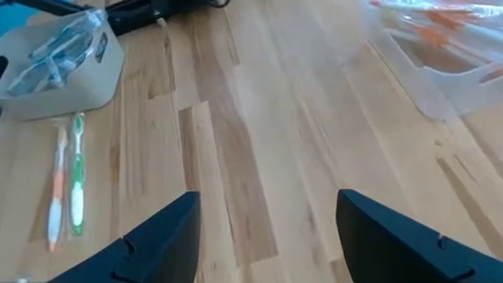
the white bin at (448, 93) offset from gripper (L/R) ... Right 19 cm.
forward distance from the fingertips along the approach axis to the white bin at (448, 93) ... 25 cm.
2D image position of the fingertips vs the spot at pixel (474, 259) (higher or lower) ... Higher.
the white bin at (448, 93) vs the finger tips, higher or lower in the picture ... Higher.
